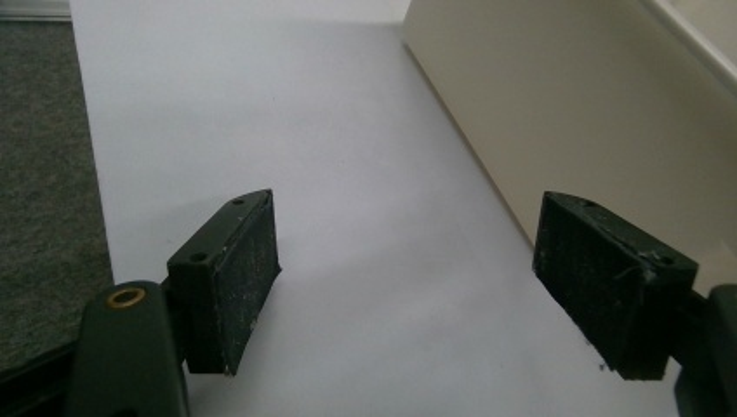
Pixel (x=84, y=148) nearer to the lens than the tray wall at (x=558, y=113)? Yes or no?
no
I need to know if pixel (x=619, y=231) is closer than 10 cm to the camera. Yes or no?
yes
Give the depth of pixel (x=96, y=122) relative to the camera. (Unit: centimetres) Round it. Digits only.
12
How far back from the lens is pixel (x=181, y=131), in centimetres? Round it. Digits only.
13
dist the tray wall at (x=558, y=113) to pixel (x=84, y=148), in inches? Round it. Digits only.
39
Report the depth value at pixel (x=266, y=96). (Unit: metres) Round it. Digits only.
0.15
